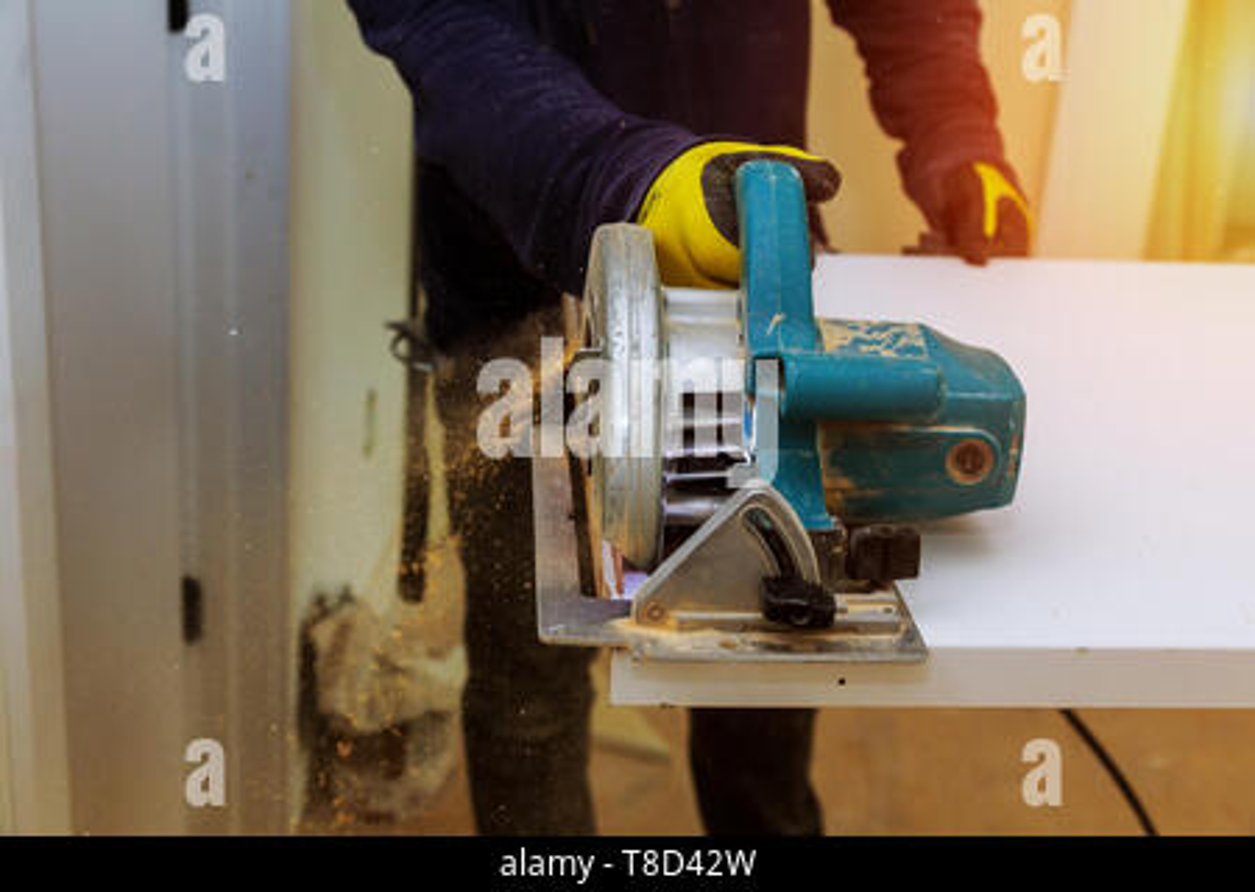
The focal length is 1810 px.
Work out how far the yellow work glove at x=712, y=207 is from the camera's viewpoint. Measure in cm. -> 102.0 centimeters
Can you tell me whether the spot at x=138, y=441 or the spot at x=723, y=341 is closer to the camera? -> the spot at x=723, y=341
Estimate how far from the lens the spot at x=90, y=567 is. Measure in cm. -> 139.0 centimeters
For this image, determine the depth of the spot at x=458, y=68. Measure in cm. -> 117.9 centimeters
